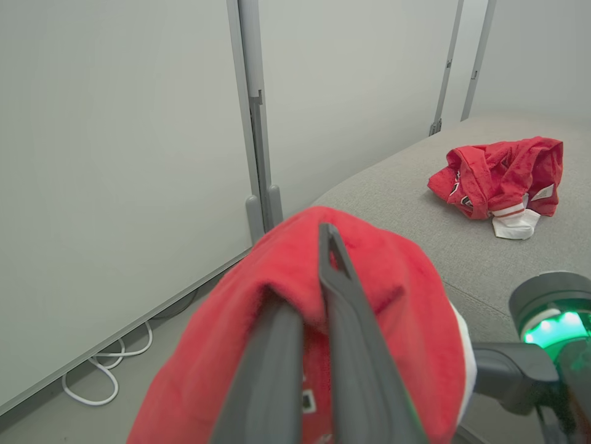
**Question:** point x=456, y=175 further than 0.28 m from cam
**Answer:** Yes

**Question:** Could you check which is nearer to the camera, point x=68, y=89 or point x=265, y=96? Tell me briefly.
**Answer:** Between point x=68, y=89 and point x=265, y=96, the one more in the foreground is point x=68, y=89.

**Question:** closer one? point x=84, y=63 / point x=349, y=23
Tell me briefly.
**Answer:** Between point x=84, y=63 and point x=349, y=23, the one that comes first in depth is point x=84, y=63.

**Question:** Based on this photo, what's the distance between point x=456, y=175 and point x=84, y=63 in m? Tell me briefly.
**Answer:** The actual distance between point x=456, y=175 and point x=84, y=63 is close to 0.628 m.

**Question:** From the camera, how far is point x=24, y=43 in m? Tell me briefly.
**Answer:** Point x=24, y=43 is at a depth of 0.413 m.

